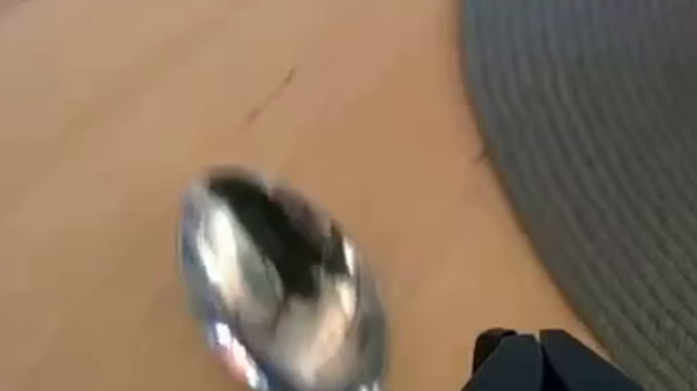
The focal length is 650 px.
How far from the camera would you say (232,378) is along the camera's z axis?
0.150 m

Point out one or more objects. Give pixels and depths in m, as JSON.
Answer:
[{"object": "shiny spoon", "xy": [282, 304], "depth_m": 0.154}]

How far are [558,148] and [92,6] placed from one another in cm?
14.2

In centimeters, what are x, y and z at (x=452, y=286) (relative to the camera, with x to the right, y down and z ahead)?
(2.7, 2.3, 16.2)

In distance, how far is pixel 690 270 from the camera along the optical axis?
0.164m

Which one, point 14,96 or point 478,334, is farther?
point 14,96

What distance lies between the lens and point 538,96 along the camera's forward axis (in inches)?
7.66

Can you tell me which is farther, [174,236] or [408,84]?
[408,84]

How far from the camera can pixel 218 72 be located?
196mm

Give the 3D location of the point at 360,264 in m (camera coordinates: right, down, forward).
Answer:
(0.003, 0.017, 0.161)

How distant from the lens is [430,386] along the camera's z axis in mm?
149

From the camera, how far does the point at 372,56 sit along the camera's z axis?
0.662 feet

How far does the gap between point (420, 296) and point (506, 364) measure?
0.077 metres

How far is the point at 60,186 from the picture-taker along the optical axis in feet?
0.576

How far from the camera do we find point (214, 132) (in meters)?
0.185

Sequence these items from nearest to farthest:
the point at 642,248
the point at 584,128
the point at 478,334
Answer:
1. the point at 478,334
2. the point at 642,248
3. the point at 584,128

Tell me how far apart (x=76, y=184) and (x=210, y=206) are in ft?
0.120

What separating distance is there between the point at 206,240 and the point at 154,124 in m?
0.043
